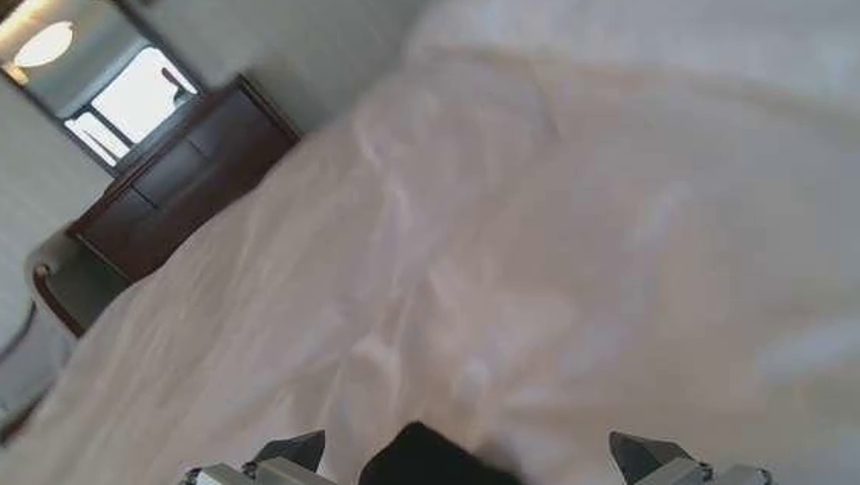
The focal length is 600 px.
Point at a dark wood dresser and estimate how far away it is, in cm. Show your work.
Pixel: (207, 158)
Endpoints: (105, 260), (265, 99)
Apparent size = sqrt((265 - 105)**2 + (260 - 99)**2) = 227 px
Physical size ~ 114.9 cm
Depth = focal length * physical size / apparent size = 600 * 114.9 / 227 = 303.7 cm
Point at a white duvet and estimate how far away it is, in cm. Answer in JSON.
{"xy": [633, 200], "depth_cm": 36.4}
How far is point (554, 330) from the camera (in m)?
0.340
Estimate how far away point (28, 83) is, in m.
3.020
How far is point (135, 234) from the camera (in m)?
2.993
